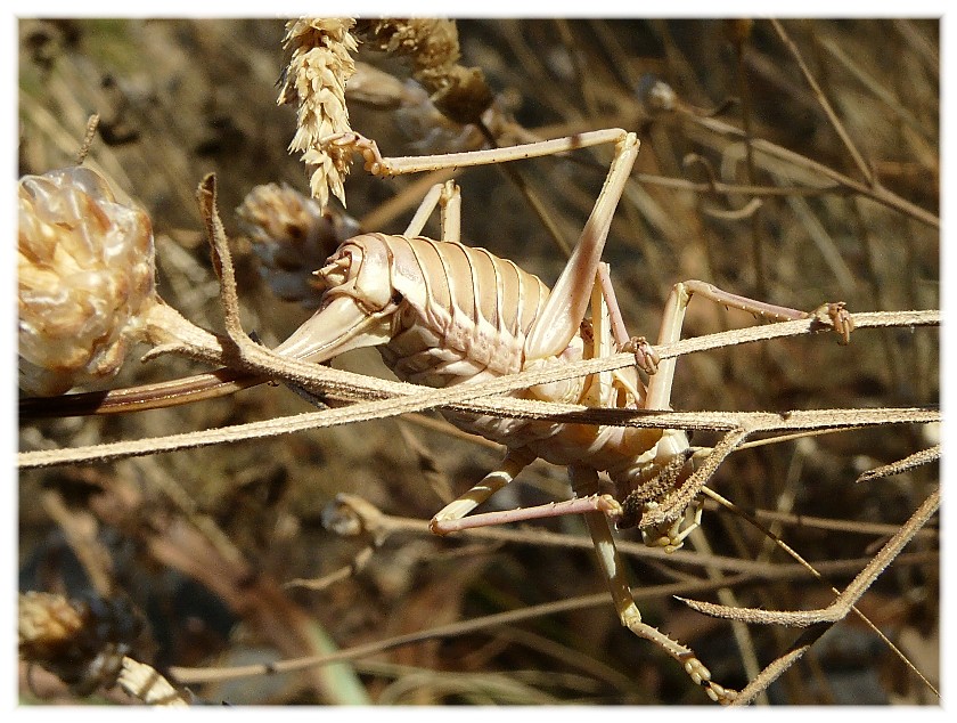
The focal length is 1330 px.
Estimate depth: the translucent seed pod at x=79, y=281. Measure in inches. 4.2
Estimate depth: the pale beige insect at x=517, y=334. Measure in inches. 5.4
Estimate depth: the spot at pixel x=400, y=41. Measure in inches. 5.6
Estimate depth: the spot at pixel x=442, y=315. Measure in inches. 5.1
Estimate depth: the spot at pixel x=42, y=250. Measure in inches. 4.2
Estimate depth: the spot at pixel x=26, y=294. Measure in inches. 4.2
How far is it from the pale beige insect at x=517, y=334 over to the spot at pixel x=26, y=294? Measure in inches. 2.0
